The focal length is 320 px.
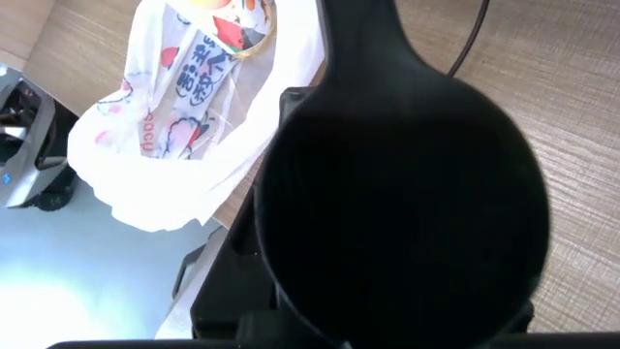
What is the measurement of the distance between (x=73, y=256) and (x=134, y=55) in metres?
1.436

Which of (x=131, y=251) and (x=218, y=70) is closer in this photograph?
(x=218, y=70)

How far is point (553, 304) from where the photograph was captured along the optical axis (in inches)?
8.50

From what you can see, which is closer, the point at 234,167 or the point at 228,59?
the point at 234,167

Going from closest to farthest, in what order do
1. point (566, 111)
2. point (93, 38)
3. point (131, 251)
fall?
point (566, 111)
point (93, 38)
point (131, 251)

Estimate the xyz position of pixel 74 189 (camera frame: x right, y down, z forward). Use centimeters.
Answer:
(-113.4, 7.6, 146.9)

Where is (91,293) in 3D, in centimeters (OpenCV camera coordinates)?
(-94.4, 51.1, 131.8)

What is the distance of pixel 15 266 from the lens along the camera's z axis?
1.543m

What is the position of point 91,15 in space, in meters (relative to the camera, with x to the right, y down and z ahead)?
(-0.354, -0.253, 0.493)

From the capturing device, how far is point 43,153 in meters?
1.398

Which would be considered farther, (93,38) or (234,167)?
(93,38)

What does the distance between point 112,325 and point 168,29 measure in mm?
1330

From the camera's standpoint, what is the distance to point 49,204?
1474 millimetres

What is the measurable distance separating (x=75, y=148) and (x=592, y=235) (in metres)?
0.426

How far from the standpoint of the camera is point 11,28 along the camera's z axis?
507mm

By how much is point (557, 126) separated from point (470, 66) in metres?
0.080

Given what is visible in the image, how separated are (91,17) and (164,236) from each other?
899 millimetres

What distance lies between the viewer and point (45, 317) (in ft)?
4.627

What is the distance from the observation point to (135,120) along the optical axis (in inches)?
14.59

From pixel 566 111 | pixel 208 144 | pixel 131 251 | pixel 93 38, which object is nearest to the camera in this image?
pixel 566 111

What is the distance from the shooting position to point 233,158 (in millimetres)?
259

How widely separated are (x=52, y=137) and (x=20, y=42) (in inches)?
43.28

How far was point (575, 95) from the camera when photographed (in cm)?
23.0
